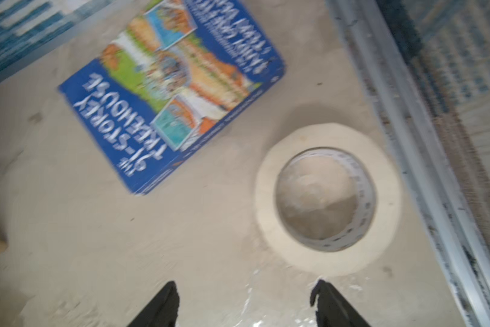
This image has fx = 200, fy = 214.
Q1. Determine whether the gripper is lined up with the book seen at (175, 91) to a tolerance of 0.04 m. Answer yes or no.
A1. No

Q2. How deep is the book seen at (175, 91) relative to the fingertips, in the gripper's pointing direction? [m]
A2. About 0.157 m, forward only.

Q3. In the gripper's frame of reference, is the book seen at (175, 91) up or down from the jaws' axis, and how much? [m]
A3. Shift 0.070 m up.

